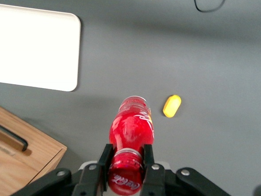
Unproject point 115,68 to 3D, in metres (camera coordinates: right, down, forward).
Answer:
(-0.053, -0.107, 0.611)

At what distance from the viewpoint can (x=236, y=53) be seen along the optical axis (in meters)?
0.572

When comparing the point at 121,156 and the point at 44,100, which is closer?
the point at 121,156

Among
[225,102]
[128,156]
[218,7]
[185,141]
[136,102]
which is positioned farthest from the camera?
[185,141]

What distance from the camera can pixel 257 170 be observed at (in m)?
0.664

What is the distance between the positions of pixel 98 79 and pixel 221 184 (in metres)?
0.648

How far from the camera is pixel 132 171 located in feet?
0.396

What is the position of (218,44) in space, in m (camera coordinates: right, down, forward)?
(0.303, -0.182, 0.569)

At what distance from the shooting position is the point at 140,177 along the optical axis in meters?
0.122

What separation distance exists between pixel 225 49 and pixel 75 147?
66.8cm

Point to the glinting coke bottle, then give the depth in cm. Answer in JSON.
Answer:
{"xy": [131, 126], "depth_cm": 17.1}

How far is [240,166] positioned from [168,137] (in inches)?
12.43

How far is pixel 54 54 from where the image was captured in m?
0.613

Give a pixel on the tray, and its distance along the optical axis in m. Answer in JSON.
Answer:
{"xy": [32, 46], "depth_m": 0.612}

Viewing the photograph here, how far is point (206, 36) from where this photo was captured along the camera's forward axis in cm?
56.7

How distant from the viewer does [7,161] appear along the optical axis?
50.6 cm

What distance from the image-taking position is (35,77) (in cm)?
63.8

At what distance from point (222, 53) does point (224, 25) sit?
3.56 inches

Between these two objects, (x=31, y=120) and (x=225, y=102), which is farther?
(x=31, y=120)
